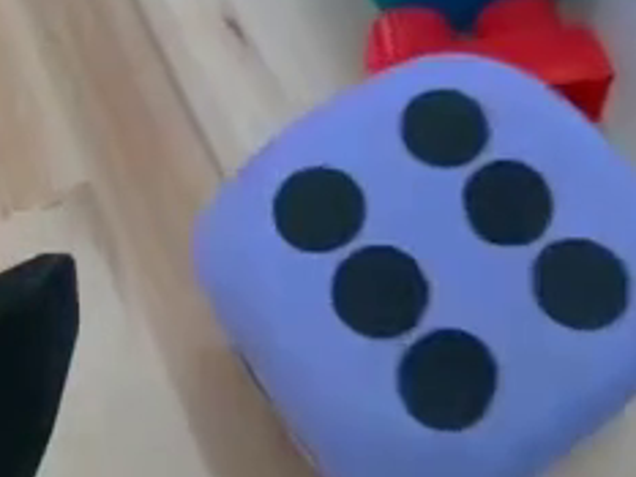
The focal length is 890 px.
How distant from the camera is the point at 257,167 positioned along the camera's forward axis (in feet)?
0.558

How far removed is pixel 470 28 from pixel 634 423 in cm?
12.0

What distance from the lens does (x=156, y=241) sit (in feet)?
0.823

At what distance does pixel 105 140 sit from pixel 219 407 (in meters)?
0.087

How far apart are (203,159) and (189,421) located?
75 millimetres

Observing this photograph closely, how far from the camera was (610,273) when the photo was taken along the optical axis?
15.7 cm

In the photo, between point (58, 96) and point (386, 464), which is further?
point (58, 96)

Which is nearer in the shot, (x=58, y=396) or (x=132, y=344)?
(x=58, y=396)

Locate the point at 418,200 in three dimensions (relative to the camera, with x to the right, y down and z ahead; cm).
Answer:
(1.9, -0.7, 16.3)

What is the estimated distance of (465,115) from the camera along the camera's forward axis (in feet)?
0.556

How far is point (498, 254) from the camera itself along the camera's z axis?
15.9cm

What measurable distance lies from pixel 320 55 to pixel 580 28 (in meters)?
0.079

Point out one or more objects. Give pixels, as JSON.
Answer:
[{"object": "red brick", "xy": [498, 50]}]

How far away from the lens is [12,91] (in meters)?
0.271

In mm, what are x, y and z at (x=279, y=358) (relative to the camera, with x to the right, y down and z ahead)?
(-7, 20, 157)

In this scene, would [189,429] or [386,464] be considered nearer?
[386,464]

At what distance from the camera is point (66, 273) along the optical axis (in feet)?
0.348

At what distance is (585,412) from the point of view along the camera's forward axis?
0.493 feet
